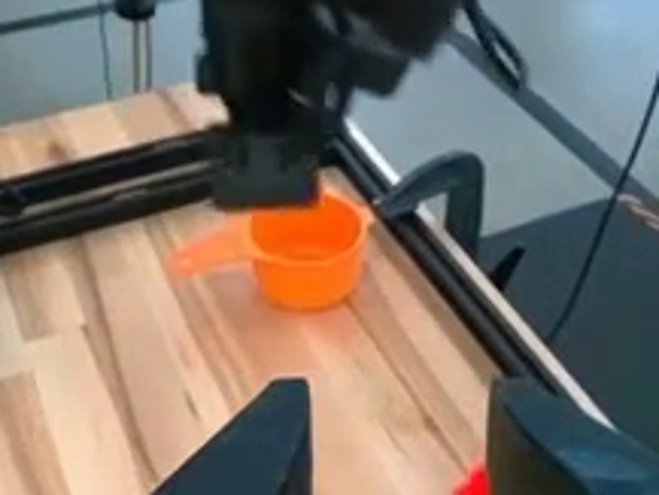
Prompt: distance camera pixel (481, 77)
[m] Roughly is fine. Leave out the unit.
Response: 2.62

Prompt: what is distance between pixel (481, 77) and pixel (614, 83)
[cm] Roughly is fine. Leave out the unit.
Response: 35

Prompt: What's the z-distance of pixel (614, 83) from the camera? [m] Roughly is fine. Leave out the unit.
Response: 2.58

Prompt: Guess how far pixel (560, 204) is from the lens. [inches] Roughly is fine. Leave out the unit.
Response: 87

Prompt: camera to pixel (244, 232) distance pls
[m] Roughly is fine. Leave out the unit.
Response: 0.72

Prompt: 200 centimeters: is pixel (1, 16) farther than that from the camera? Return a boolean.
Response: True

